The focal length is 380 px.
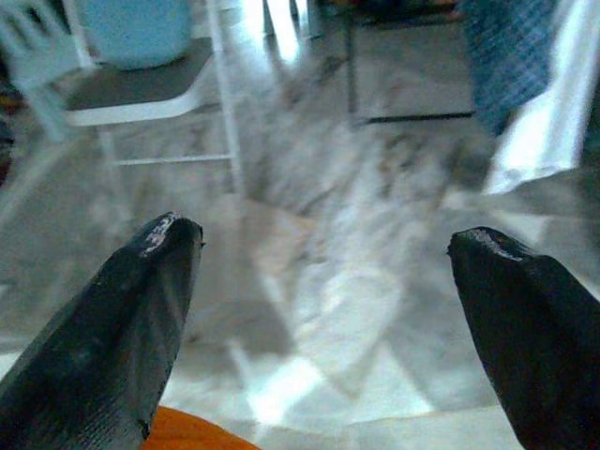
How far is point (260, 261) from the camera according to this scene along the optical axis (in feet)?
3.322

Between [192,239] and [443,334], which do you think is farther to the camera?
[443,334]

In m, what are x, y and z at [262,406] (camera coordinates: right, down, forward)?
(-0.080, 0.394, 0.801)

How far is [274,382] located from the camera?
82.4 centimetres

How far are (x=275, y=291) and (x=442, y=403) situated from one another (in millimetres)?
440

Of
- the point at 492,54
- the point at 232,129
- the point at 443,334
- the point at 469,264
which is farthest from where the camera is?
the point at 232,129

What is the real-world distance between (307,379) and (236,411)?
16.3 cm

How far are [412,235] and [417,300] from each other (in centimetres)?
17.8

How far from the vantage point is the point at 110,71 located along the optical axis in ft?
3.289

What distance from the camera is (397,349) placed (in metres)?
0.819

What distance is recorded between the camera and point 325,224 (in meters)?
1.047

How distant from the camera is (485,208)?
987 millimetres

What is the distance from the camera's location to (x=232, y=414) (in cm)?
80.2

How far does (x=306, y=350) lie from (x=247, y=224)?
40.8cm

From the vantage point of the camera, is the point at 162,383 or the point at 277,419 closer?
the point at 162,383

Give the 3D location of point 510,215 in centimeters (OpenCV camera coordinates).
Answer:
(53.6, -1.2, 96.3)

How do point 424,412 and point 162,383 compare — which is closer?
point 162,383

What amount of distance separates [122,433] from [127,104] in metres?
0.937

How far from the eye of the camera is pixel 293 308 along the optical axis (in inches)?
36.01

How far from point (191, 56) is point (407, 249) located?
74.1 cm

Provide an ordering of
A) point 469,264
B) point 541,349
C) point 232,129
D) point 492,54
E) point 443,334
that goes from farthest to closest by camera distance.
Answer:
point 232,129, point 443,334, point 492,54, point 469,264, point 541,349

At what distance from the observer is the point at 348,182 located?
1.130m

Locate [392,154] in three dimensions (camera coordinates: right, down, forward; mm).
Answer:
(286, -203, 1174)
